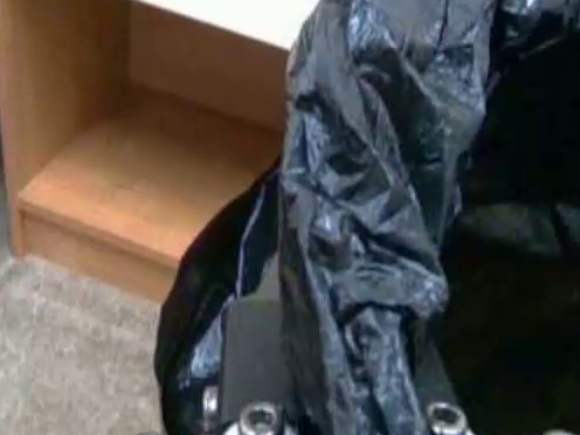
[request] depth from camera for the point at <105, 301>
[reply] 66.9 centimetres, roughly.
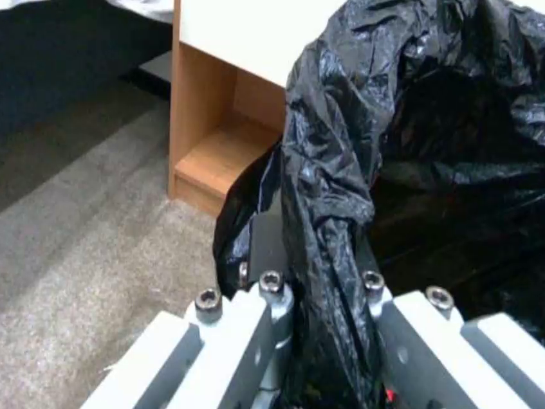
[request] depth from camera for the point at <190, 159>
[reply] 71.0 centimetres, roughly.
